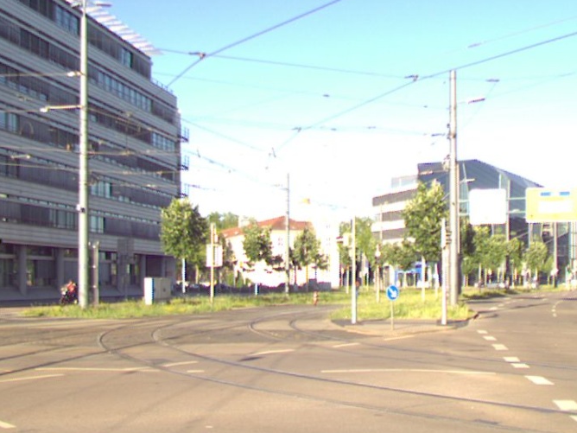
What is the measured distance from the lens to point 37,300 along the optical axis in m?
68.4

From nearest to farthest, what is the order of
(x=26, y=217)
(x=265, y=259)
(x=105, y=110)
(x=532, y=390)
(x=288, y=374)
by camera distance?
1. (x=532, y=390)
2. (x=288, y=374)
3. (x=265, y=259)
4. (x=26, y=217)
5. (x=105, y=110)

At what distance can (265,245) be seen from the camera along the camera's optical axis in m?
59.5

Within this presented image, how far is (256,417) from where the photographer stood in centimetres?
1058

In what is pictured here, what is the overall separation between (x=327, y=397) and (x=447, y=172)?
2410cm

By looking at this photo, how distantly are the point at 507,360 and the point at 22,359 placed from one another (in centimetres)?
1113

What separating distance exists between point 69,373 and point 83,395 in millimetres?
4012

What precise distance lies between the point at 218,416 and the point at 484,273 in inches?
2706

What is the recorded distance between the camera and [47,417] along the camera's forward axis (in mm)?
10444

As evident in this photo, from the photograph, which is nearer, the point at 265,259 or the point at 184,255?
the point at 184,255

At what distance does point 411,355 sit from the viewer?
67.7ft

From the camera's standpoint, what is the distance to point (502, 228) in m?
59.2

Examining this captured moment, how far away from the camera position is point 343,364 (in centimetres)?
1862

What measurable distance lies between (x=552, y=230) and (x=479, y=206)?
5.06 meters

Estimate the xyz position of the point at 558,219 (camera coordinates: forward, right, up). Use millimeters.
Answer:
(58112, 18048, -215)

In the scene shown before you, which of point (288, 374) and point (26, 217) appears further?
point (26, 217)

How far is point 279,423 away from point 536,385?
5782mm

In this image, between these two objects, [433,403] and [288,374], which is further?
[288,374]

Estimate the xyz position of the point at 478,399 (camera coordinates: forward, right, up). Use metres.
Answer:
(12.07, 2.68, -2.52)

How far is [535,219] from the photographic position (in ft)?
192

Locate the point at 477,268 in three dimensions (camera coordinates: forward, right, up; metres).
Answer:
(76.58, 16.72, -4.49)

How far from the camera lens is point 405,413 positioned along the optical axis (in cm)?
1103

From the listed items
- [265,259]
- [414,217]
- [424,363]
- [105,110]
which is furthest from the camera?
[105,110]
